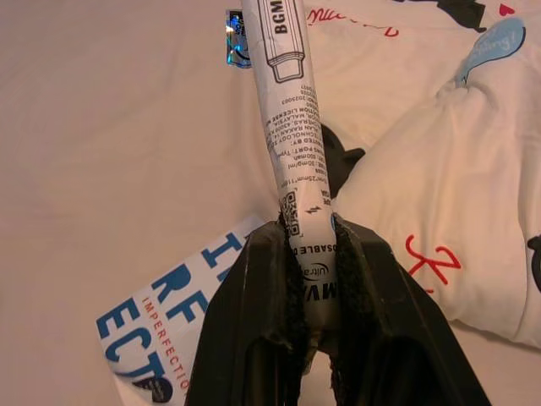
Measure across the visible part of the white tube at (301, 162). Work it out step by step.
True size ≈ 1.4 cm
Opposite edges: (273, 166), (323, 159)
Size in pixels = √((323 − 273)² + (166 − 159)²) = 50 px
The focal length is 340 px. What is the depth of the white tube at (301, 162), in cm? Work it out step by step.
Distance from the camera = focal length × true size ÷ size in pixels = 340 × 1.4 ÷ 50 = 9.5 cm
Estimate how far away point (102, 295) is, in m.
0.34
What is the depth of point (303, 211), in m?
0.09
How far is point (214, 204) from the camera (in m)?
0.39
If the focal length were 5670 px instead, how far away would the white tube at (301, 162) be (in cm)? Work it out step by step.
Distance from the camera = focal length × true size ÷ size in pixels = 5670 × 1.4 ÷ 50 = 158.8 cm
